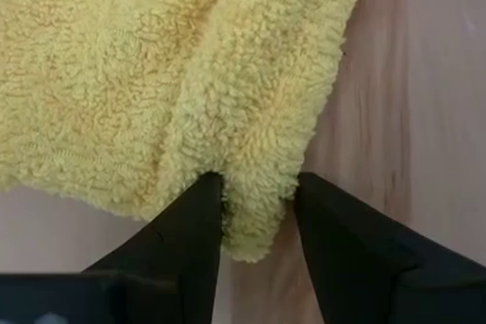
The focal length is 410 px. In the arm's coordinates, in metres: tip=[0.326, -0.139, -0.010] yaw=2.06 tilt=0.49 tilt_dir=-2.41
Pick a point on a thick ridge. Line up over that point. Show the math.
Thick ridge: pixel (279, 78)
Spot straight below the gripper: (257, 191)
Gap right in the image ≈ 0.006 m
Gap up in the image ≈ 0.028 m
Image right, in the arm's axes = (cos(yaw), sin(yaw)) = (cos(2.06), sin(2.06)) = (-0.470, 0.883)
Image up, in the arm's axes = (-sin(yaw), cos(yaw)) = (-0.883, -0.470)
Move = gap right × image right + gap up × image up = 0.006 × (-0.470, 0.883) + 0.028 × (-0.883, -0.470) = (-0.028, -0.008) m
Goal = tip + move = (0.326, -0.139) + (-0.028, -0.008) = (0.298, -0.147) m
Length of the move = √((-0.028)² + (-0.008)²) = 0.029 m
Already lined up (within 0.02 m)? 0.029 ≥ 0.02, so no
